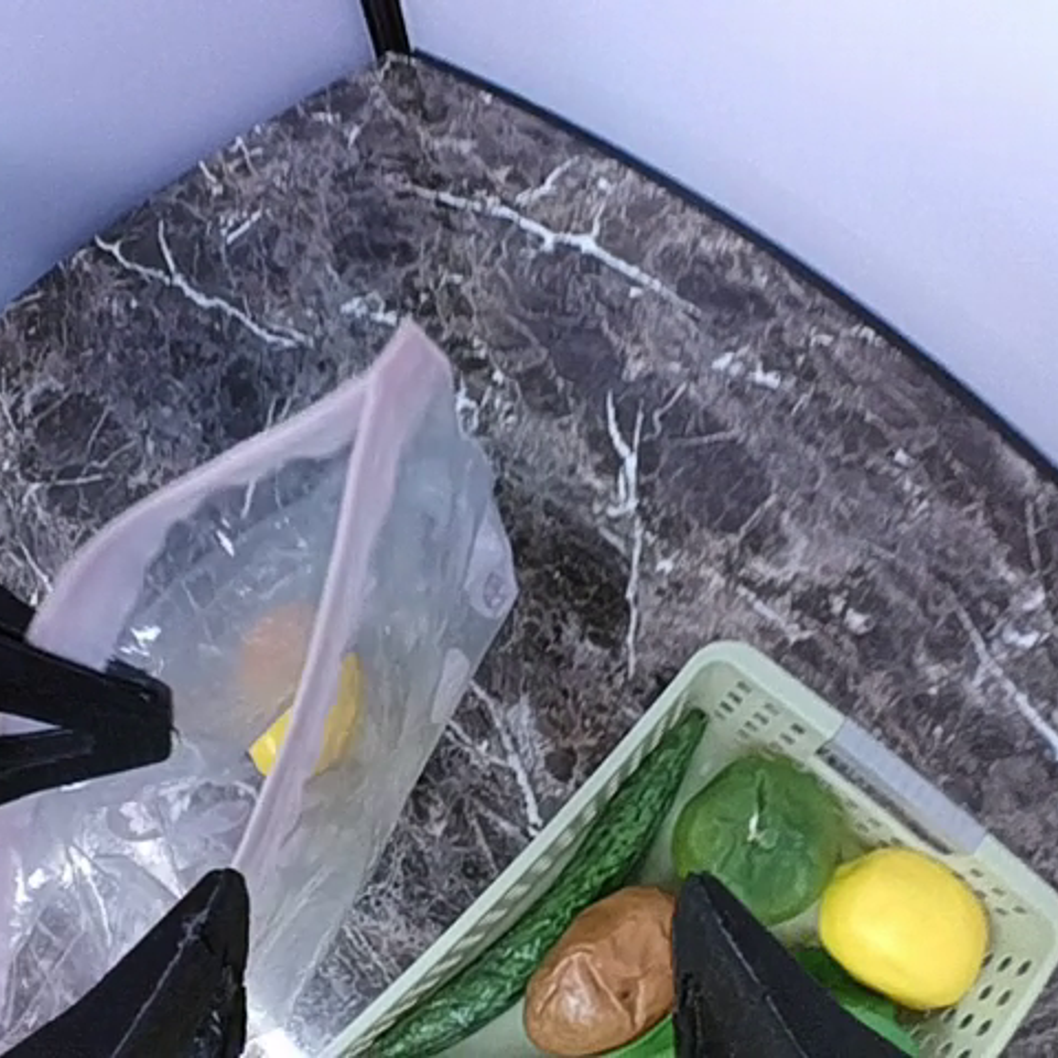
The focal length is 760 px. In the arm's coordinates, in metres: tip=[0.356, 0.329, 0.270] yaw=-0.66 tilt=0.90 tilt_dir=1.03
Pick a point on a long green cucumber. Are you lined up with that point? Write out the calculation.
Long green cucumber: pixel (618, 838)
Where the gripper would land if lowered straight down: (538, 883)
Offset right in the image ≈ 0.034 m
Offset up in the image ≈ 0.017 m
Image right, in the arm's axes = (cos(yaw), sin(yaw)) = (cos(-0.66), sin(-0.66)) = (0.790, -0.613)
Image up, in the arm's axes = (-sin(yaw), cos(yaw)) = (0.613, 0.790)
Move = offset right * image right + offset up * image up = 0.034 * (0.790, -0.613) + 0.017 * (0.613, 0.790) = (0.037, -0.007) m
New position = tip + move = (0.356, 0.329) + (0.037, -0.007) = (0.393, 0.322) m
Distance to move = sqrt(0.037^2 + (-0.007)^2) = 0.038 m
Lined up (within 0.02 m)? 0.038 >= 0.02, so no
